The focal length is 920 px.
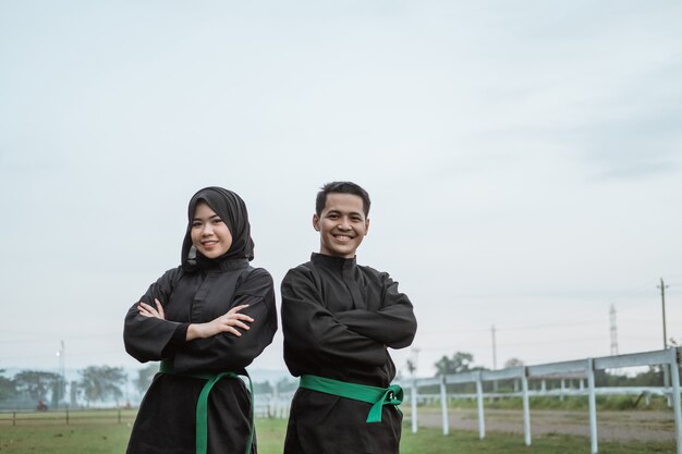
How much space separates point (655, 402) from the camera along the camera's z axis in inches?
672

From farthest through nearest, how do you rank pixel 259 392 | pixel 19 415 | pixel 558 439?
pixel 259 392, pixel 558 439, pixel 19 415

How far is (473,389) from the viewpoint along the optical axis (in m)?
35.7

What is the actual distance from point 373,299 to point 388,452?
739 millimetres

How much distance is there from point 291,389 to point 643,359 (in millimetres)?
19407

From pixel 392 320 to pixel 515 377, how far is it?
8401 millimetres

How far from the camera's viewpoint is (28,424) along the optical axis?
25.9 ft

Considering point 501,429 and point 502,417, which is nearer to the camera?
point 501,429

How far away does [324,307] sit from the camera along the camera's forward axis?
4270mm

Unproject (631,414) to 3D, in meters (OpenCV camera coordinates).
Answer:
(5.11, 3.30, 16.14)

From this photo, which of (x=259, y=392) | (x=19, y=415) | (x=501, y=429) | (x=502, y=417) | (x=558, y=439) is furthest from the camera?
(x=259, y=392)

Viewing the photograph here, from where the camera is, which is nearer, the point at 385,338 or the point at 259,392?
the point at 385,338

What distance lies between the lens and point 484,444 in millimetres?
11477

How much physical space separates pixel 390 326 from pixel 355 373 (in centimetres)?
28

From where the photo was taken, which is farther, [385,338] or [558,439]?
[558,439]

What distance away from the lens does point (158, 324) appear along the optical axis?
409 centimetres

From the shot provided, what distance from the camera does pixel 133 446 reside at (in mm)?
4098

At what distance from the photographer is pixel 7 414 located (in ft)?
24.8

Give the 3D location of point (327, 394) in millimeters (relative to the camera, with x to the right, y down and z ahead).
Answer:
(-61, 755, 4125)

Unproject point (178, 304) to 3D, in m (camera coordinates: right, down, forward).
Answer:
(-0.77, 0.37, 4.33)

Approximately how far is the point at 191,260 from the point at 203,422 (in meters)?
0.83

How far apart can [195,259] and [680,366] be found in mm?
5247

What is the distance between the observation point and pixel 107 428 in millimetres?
9930
